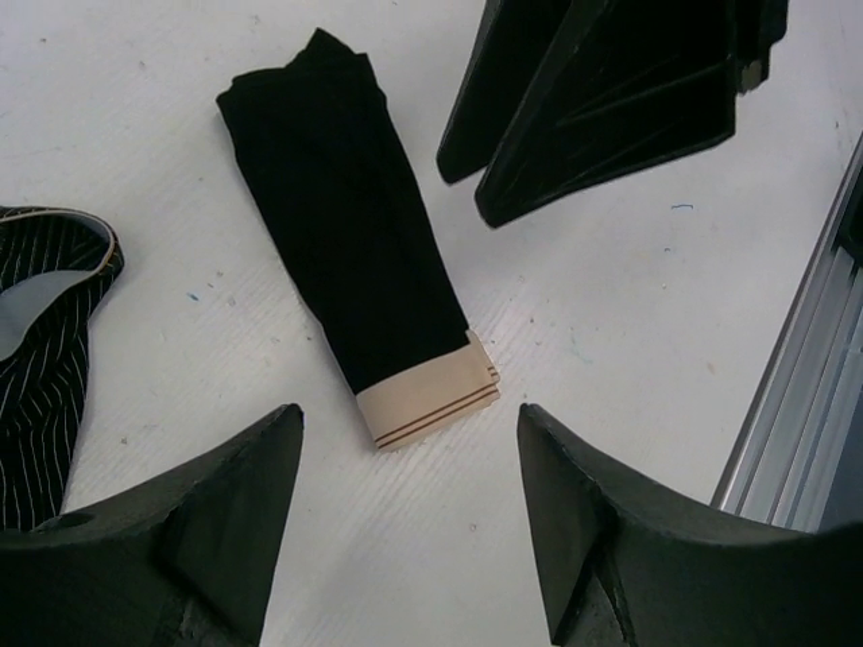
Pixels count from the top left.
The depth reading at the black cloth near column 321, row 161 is 11.8 inches.
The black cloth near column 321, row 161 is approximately 3.7 inches in width.
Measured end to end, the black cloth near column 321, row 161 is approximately 7.5 inches.
